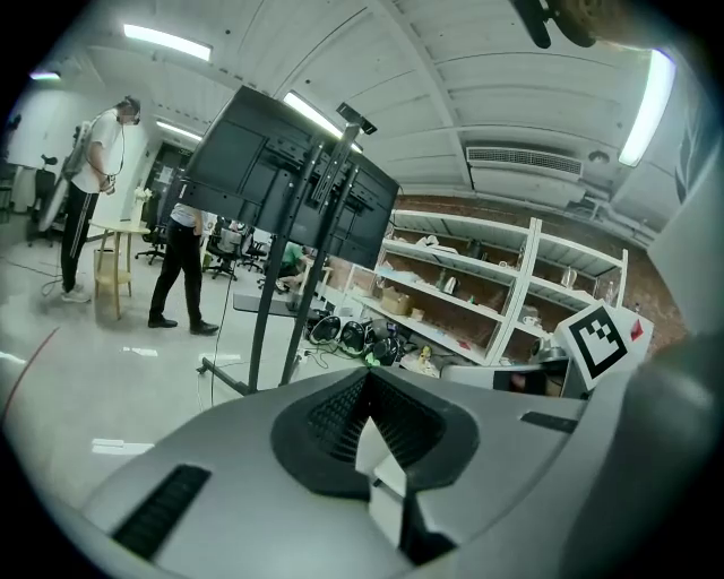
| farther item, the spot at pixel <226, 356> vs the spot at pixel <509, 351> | the spot at pixel <509, 351> |
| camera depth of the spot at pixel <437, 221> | 1.93 m |
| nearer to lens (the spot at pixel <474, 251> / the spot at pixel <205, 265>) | the spot at pixel <474, 251> |
